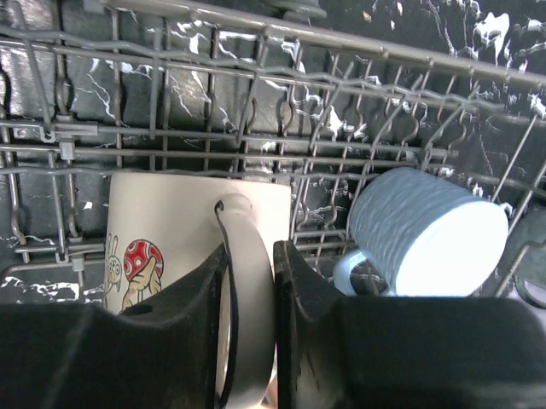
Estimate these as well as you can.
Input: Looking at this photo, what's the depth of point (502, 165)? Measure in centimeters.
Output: 37.5 cm
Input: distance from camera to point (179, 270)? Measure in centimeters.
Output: 15.3 cm
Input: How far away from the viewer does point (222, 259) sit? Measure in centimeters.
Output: 11.4 cm
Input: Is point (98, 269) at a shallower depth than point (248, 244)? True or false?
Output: false
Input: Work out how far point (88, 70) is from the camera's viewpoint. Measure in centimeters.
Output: 19.5 cm
